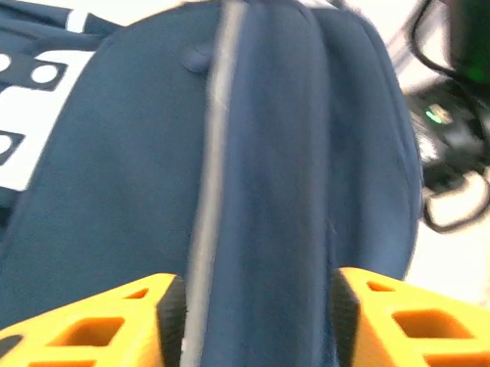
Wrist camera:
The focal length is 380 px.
[request] Tool tip moves 20 centimetres along its heading. Still short of the bag at pixel (265, 160) afterwards?
(A) Yes (B) No
[reply] (B) No
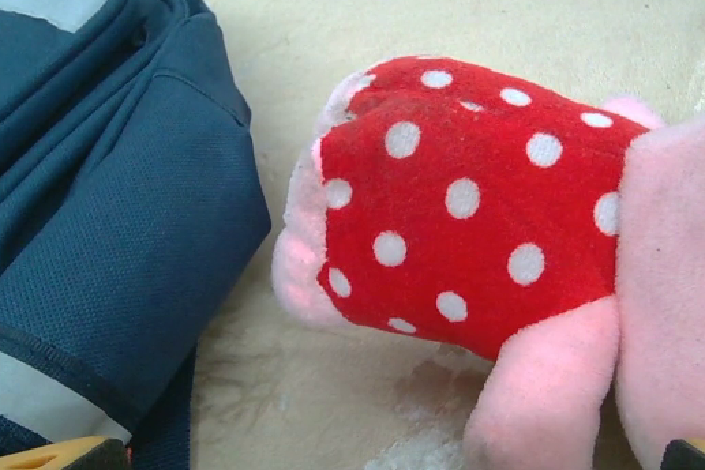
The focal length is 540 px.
[request] Tool tip moves 5 centimetres along its heading. Still short of the plush at pixel (487, 220) afterwards?
(A) No (B) Yes
[reply] (A) No
